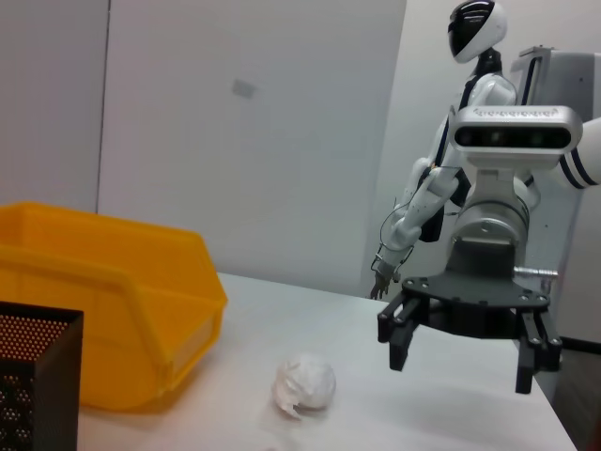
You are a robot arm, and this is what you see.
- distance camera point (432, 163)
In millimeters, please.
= 2160
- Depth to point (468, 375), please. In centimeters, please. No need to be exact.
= 60
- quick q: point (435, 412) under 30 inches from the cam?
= Yes.
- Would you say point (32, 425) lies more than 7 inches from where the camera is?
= Yes.
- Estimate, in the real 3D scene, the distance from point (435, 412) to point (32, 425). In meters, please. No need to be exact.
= 0.35
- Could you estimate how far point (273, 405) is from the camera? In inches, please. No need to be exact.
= 19
